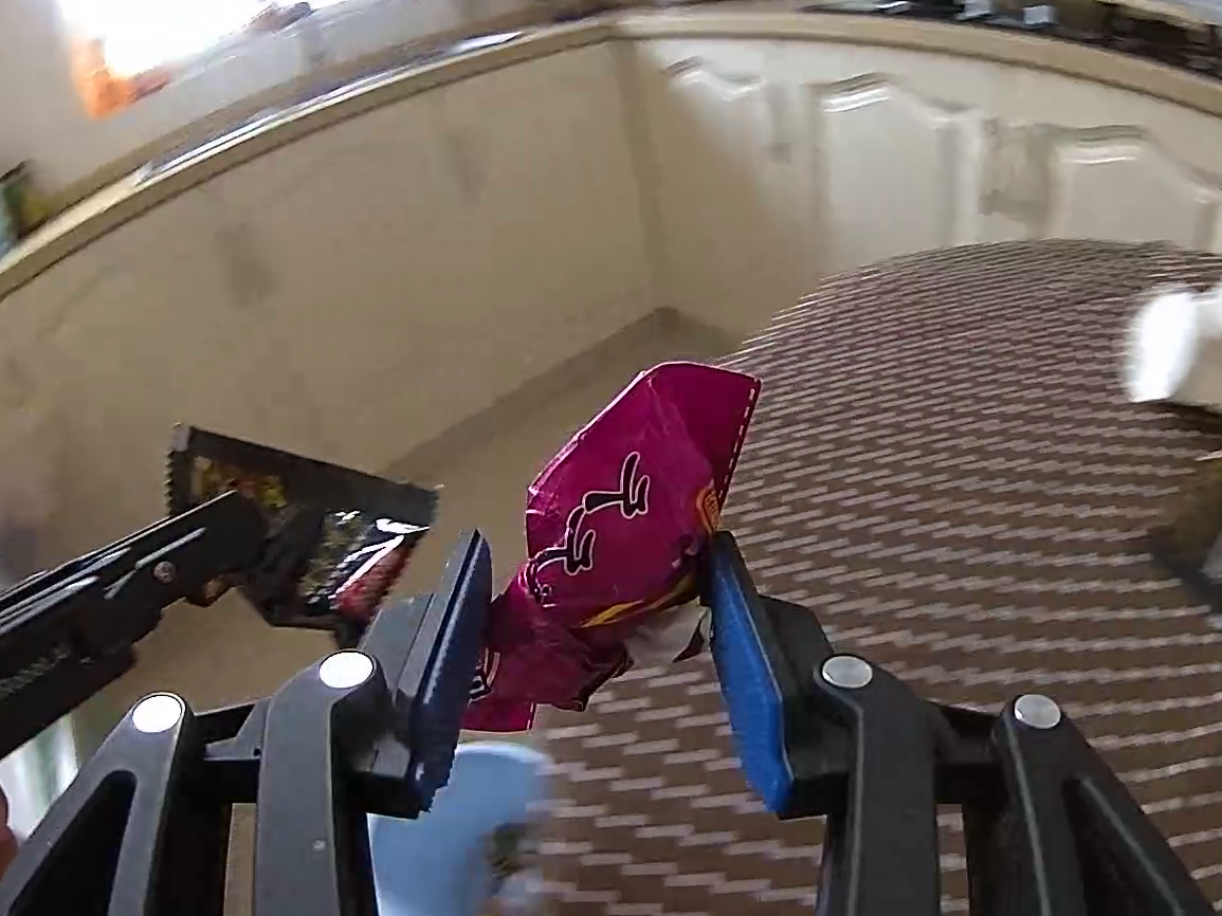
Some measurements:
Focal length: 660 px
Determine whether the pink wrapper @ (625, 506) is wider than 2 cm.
yes

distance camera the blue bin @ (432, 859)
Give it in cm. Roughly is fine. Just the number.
59

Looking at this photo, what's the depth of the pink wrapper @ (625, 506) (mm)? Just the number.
111

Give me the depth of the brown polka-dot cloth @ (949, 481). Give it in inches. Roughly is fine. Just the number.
9

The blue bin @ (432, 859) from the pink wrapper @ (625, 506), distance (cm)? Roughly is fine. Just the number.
73

